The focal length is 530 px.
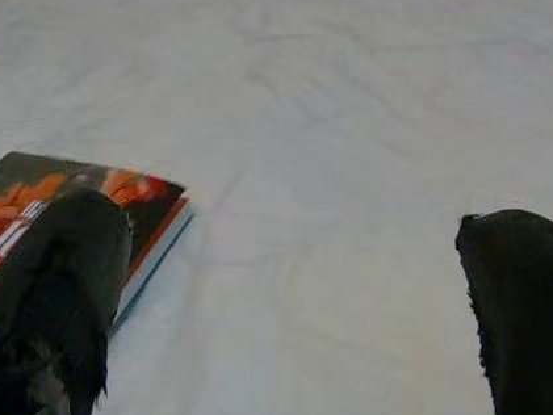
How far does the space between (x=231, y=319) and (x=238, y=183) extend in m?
0.10

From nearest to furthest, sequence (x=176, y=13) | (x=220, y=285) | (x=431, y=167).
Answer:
(x=220, y=285)
(x=431, y=167)
(x=176, y=13)

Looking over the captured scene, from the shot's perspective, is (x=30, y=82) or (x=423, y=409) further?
(x=30, y=82)

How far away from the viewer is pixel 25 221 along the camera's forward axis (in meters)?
0.30

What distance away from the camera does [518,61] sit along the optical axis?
0.42 m

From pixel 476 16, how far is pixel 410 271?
0.32 m

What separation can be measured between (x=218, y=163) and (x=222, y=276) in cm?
9.8

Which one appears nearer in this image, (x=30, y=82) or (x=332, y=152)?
(x=332, y=152)

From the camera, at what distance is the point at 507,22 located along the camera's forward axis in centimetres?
47.2

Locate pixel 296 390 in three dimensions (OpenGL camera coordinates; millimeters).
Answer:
(8, -79, -236)

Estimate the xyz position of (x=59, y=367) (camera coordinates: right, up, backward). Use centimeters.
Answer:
(-2.8, -2.0, -6.8)

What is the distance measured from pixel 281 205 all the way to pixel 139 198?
0.274 feet

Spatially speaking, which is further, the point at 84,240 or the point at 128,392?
the point at 128,392

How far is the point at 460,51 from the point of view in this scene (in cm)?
44.1

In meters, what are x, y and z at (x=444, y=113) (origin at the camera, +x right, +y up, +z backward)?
(0.118, 0.067, -0.379)

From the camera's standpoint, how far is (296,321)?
26.1 cm

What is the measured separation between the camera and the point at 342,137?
0.37 m

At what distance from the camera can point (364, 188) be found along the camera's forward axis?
0.33 metres

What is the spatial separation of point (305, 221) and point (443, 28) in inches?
10.73

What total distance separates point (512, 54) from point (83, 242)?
0.43 m

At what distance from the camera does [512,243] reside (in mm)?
89

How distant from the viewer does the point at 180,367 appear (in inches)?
9.71

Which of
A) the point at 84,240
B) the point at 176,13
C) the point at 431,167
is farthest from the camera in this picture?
the point at 176,13
